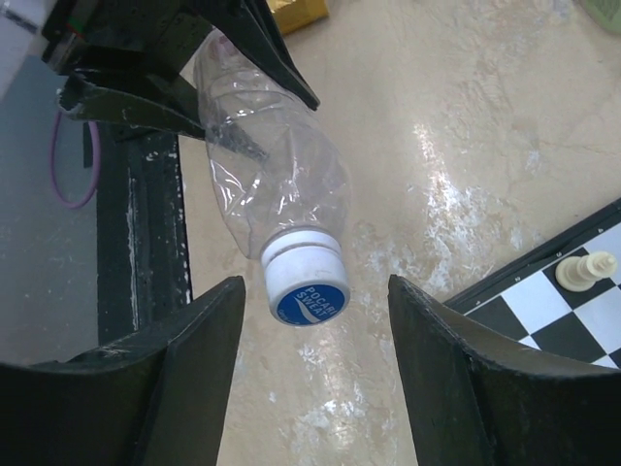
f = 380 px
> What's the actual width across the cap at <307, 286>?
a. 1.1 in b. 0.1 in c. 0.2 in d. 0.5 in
a
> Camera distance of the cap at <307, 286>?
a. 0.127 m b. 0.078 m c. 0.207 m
a
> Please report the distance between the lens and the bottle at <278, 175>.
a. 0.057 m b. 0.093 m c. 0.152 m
c
